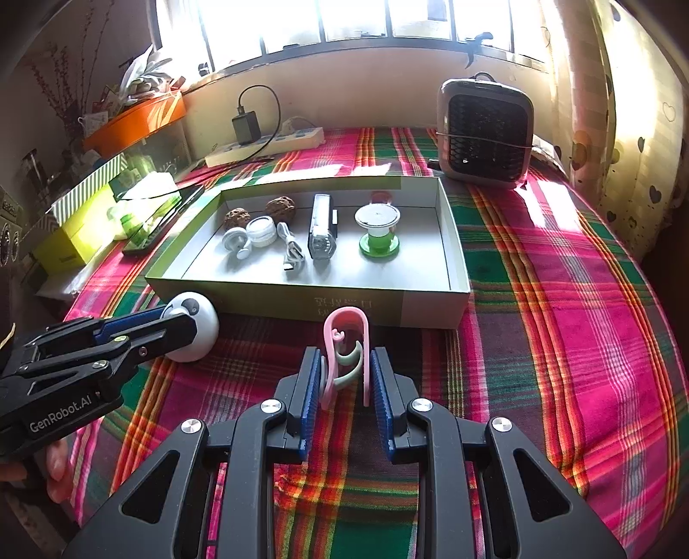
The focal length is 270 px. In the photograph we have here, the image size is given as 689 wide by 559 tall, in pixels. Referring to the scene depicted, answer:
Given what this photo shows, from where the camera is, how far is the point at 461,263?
0.147 metres

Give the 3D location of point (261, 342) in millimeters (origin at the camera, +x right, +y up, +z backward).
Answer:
(-55, -37, -170)

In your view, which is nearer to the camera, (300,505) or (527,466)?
(527,466)

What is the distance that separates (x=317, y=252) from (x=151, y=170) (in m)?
0.528

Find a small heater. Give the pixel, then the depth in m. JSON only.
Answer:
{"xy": [485, 133], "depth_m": 0.228}

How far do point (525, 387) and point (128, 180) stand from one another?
77.2cm

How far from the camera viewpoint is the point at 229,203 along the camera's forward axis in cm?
28.2

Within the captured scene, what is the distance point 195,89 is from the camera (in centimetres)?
44.9

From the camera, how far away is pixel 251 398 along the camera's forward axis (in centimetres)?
14.3

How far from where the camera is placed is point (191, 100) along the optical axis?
463mm

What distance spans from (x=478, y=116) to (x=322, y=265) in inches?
9.35

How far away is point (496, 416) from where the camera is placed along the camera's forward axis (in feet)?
0.382

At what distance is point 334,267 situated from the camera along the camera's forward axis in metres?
0.208

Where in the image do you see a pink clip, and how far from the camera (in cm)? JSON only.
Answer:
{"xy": [347, 353], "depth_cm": 12.4}

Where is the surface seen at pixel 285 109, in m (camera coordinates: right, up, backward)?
(-0.130, 0.410, -0.494)

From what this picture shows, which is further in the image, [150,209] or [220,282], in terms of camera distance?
[150,209]

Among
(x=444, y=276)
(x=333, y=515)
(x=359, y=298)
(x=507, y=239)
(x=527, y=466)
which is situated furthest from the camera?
(x=507, y=239)

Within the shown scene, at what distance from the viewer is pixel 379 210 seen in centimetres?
19.9

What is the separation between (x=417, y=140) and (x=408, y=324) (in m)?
0.413

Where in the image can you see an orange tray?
[138,123]
